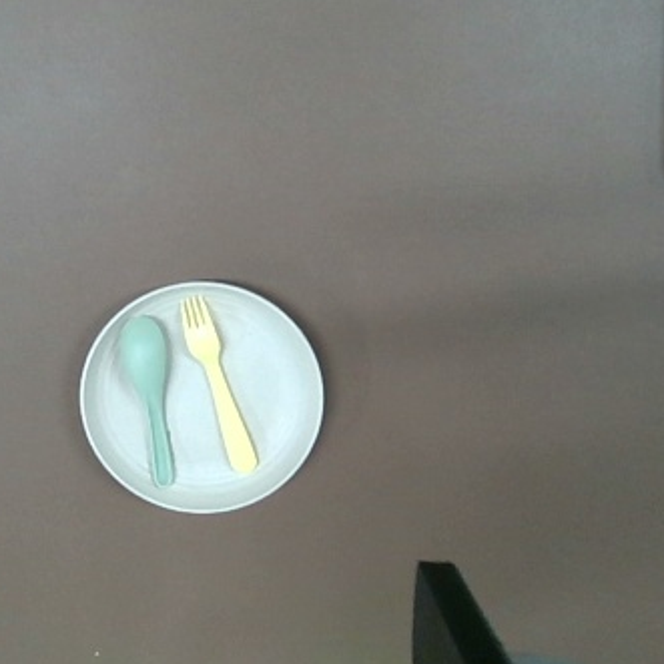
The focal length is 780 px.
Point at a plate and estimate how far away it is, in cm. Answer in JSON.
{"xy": [283, 368], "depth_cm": 65.1}
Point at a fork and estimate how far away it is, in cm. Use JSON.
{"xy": [217, 392], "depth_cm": 65.1}
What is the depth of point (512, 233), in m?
0.632
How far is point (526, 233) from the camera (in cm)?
63.3
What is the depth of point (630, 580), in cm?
69.8
